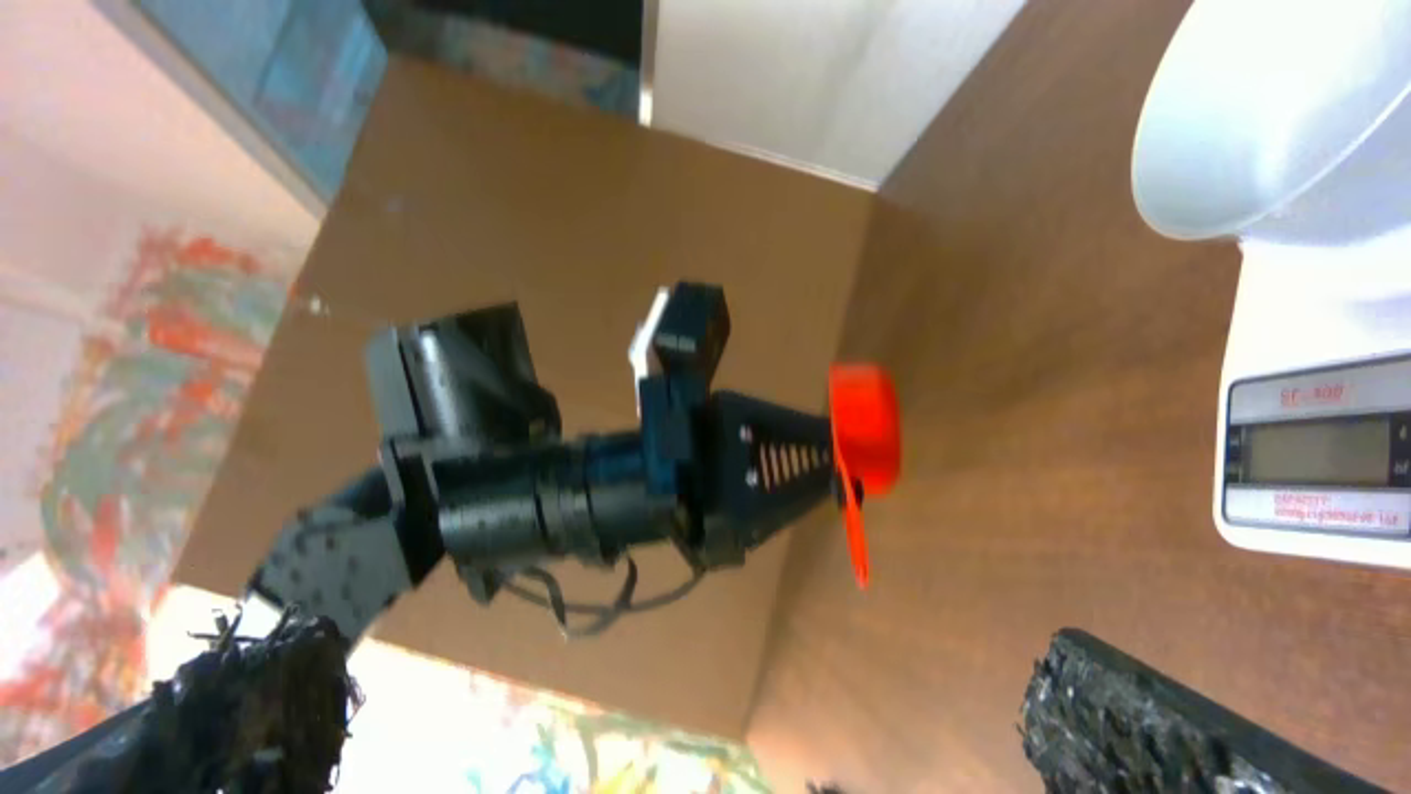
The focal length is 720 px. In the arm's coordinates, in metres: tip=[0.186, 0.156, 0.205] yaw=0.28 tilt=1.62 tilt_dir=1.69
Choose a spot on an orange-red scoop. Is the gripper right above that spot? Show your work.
Orange-red scoop: at (865, 409)
Going straight down, the gripper lands: right of the picture
Gap right in the picture ~ -0.003 m
Gap up in the picture ~ 0.197 m
Picture right, in the arm's axes = (cos(yaw), sin(yaw)) = (cos(0.28), sin(0.28)) = (0.961, 0.276)
Picture up, in the arm's axes = (-sin(yaw), cos(yaw)) = (-0.276, 0.961)
Move = gap right * picture right + gap up * picture up = -0.003 * (0.961, 0.276) + 0.197 * (-0.276, 0.961) = (-0.057, 0.188) m
Goal = tip + move = (0.186, 0.156) + (-0.057, 0.188) = (0.129, 0.344) m
Distance to move = sqrt((-0.057)**2 + 0.188**2) = 0.196 m
Lined up (within 0.02 m)? 0.196 >= 0.02, so no
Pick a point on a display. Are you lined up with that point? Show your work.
Display: at (1301, 453)
Going straight down, the gripper lands: right of the picture
Gap right in the picture ~ 0.036 m (measured in the arm's xy plane; from this camera angle, the point appears left of the landing spot)
Gap up in the picture ~ 0.148 m
Picture right, in the arm's axes = (cos(yaw), sin(yaw)) = (cos(0.28), sin(0.28)) = (0.961, 0.276)
Picture up, in the arm's axes = (-sin(yaw), cos(yaw)) = (-0.276, 0.961)
Move = gap right * picture right + gap up * picture up = 0.036 * (0.961, 0.276) + 0.148 * (-0.276, 0.961) = (-0.006, 0.152) m
Goal = tip + move = (0.186, 0.156) + (-0.006, 0.152) = (0.180, 0.308) m
Distance to move = sqrt((-0.006)**2 + 0.152**2) = 0.152 m
Lined up (within 0.02 m)? 0.152 >= 0.02, so no
